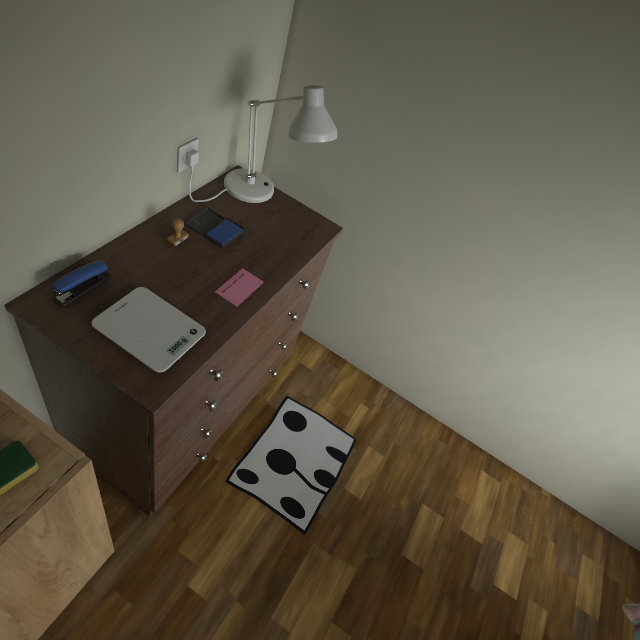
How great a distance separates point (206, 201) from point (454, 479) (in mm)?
1531

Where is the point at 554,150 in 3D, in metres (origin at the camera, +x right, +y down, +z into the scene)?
(0.655, -0.473, 1.316)

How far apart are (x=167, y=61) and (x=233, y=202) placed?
0.49m

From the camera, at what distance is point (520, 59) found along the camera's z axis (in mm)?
1231

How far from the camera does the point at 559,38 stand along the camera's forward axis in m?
1.17

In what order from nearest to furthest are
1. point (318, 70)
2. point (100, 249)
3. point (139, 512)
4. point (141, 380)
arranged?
point (141, 380), point (100, 249), point (318, 70), point (139, 512)

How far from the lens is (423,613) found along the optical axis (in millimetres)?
1681

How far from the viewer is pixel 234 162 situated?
1657 millimetres

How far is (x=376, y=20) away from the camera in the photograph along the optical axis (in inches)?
53.08

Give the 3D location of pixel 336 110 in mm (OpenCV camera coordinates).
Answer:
(55, -697, 1569)

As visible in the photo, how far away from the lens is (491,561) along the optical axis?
1865 mm

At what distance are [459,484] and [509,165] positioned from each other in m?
1.34

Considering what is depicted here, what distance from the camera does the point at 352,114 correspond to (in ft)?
5.08

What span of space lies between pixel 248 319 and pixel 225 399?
0.42 metres

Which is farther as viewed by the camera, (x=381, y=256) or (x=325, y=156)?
(x=381, y=256)

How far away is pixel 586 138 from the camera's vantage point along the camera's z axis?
126.1 centimetres

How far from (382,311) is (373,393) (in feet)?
1.46

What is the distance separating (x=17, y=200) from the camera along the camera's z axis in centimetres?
97.3

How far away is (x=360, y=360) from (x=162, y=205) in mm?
1193

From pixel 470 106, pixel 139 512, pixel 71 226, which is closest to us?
pixel 71 226

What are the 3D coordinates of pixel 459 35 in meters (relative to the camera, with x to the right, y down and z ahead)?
(0.375, -0.765, 1.268)

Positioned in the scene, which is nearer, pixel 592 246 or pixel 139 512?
pixel 592 246
